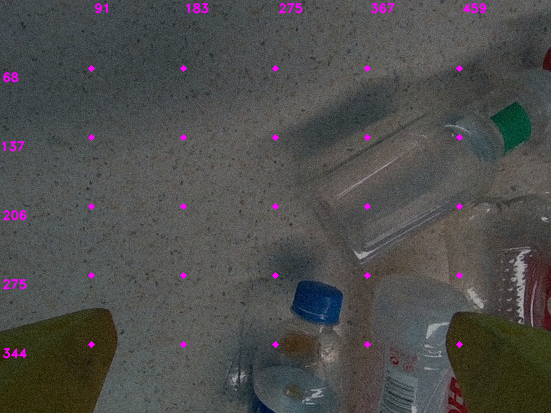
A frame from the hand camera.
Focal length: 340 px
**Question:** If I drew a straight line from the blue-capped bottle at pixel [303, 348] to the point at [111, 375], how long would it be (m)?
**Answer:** 0.144 metres

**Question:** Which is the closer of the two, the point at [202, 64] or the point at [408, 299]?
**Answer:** the point at [408, 299]

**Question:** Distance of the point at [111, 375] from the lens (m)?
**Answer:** 0.244 metres

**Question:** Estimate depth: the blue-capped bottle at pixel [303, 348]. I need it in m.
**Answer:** 0.224 metres

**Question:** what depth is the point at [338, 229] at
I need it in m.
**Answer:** 0.185 metres

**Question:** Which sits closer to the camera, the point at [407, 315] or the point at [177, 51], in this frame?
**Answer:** the point at [407, 315]

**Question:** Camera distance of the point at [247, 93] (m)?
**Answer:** 0.231 metres

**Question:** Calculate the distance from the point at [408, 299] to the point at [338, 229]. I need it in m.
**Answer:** 0.062 metres

